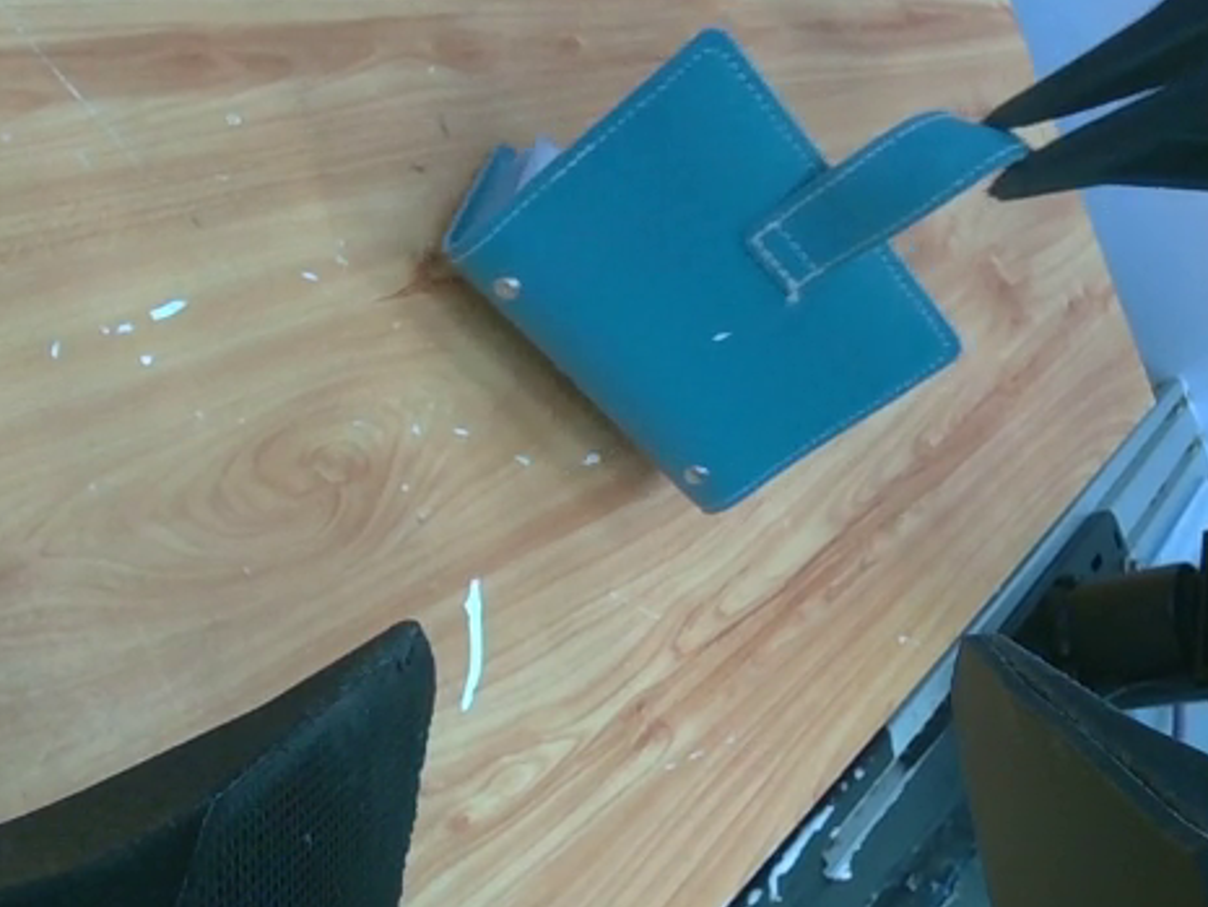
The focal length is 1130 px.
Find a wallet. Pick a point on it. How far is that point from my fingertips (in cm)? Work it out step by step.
Where the fingertips would meet: at (695, 653), depth ≈ 14.9 cm
Wallet: at (697, 307), depth ≈ 27.7 cm
Ahead = object depth - fingertip depth = 27.7 - 14.9 = 12.8 cm
Right of the fingertips ≈ 0.0 cm
Down from the fingertips ≈ -6.9 cm
Distance = √(ahead² + right² + down²) = √(12.8² + 0.0² + (-6.9)²) = 14.5 cm
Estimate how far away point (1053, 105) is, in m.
0.247
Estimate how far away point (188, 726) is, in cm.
23.2
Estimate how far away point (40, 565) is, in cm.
21.7
